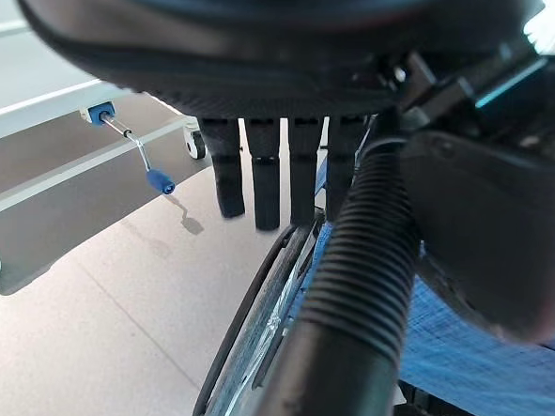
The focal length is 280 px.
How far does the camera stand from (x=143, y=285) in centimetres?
68.0

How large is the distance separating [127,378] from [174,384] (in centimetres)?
8.9

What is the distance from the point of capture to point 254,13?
4.9 cm

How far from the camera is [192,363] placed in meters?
0.597

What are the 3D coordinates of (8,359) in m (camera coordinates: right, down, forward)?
(-0.508, 0.286, 0.557)

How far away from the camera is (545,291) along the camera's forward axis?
0.057 meters

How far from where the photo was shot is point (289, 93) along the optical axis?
0.214 feet

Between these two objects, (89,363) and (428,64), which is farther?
(89,363)

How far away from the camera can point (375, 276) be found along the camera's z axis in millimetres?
59

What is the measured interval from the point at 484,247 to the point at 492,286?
0.040ft

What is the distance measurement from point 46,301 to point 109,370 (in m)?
0.208

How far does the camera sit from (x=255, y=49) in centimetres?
5.4

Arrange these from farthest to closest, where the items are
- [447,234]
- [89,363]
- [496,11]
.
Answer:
1. [89,363]
2. [447,234]
3. [496,11]

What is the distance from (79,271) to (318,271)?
77.8cm

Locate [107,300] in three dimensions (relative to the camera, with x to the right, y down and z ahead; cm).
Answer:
(-37.2, 20.5, 64.8)

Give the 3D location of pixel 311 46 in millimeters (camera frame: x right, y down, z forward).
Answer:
(6, -30, 53)

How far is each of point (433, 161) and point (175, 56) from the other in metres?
0.057

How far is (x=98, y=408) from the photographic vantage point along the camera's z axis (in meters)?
0.530

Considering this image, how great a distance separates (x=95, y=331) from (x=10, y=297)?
0.194 m

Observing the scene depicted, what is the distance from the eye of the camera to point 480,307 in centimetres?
7.3

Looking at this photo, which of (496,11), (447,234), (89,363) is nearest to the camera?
(496,11)

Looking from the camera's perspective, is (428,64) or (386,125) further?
(386,125)

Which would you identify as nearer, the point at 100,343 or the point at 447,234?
the point at 447,234
